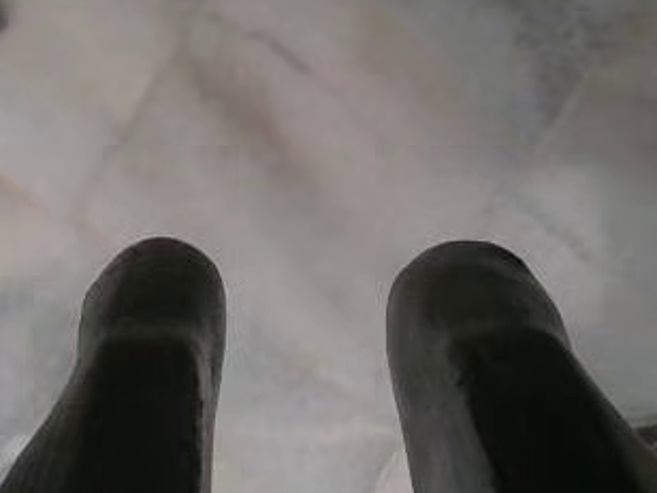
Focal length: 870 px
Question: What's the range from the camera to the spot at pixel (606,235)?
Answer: about 62.0 cm

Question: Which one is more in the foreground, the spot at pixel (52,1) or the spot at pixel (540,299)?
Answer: the spot at pixel (540,299)

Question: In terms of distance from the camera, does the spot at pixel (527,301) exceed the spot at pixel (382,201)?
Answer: no

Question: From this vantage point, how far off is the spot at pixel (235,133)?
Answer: about 64.4 cm

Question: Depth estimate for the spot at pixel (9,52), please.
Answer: about 66.4 cm

